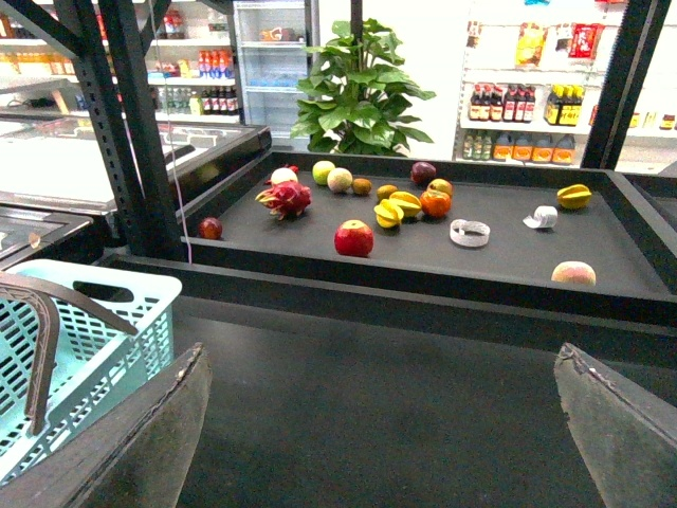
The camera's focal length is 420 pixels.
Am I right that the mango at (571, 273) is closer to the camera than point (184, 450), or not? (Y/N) N
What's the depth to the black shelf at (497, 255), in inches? 39.6
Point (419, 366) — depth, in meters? 0.695
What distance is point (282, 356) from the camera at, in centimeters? 71.9
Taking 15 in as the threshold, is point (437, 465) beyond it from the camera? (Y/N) Y
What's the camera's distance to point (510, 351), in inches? 28.4
